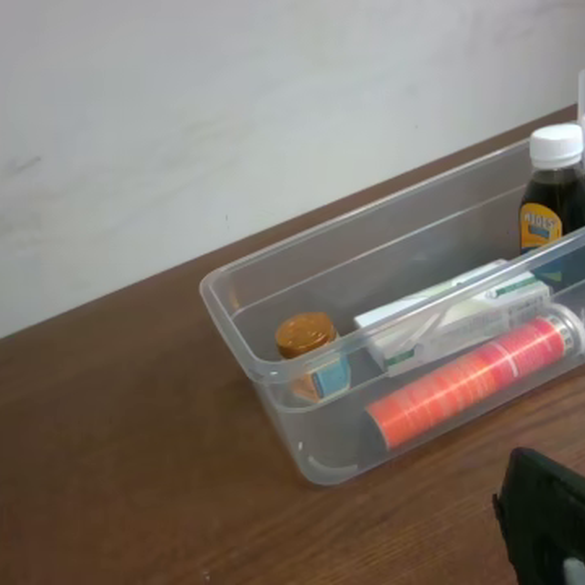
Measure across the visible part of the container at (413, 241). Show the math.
Real size ≈ 15.8 cm
Opposite edges: (460, 167), (558, 375)
Size in pixels = √((558 - 460)² + (375 - 167)²) = 230 px
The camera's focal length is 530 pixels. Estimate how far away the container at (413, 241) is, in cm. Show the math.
Depth = focal length · real size / size in pixels = 530 · 15.8 / 230 = 36.4 cm
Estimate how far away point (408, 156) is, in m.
0.68
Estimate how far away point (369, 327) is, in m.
0.26
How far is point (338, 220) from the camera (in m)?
0.37
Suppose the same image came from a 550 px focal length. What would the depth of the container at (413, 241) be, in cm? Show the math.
Depth = focal length · real size / size in pixels = 550 · 15.8 / 230 = 37.8 cm
